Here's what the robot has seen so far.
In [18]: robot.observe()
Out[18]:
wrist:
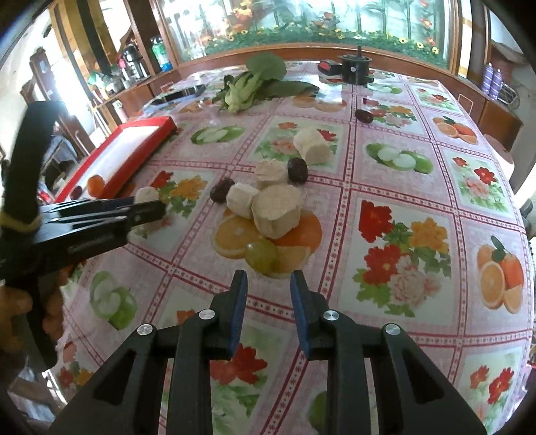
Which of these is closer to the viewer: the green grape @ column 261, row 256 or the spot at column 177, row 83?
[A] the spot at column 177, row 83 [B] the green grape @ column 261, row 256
B

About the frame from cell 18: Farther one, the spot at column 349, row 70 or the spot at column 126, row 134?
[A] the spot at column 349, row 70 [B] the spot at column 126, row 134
B

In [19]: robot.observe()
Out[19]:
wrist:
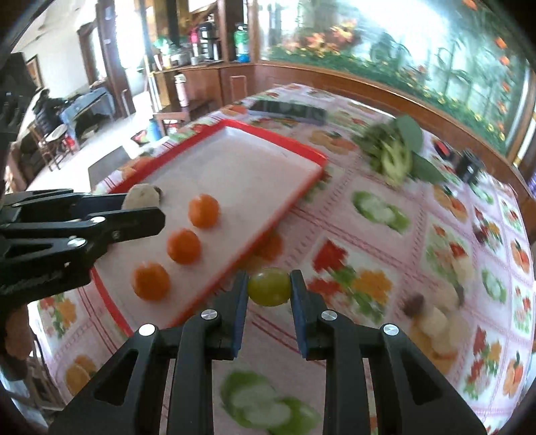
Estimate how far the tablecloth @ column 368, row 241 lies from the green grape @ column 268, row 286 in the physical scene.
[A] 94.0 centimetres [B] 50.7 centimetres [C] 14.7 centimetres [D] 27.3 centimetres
C

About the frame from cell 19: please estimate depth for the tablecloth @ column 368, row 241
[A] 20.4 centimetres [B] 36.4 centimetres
A

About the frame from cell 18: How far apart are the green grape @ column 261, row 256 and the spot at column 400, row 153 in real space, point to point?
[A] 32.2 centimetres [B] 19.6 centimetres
B

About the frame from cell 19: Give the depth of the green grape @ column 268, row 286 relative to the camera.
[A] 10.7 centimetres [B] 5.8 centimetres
A

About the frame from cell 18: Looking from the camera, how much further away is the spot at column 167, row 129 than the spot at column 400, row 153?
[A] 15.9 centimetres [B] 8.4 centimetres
B

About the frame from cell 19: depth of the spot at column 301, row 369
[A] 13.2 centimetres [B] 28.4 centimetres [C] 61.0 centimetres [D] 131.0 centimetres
A

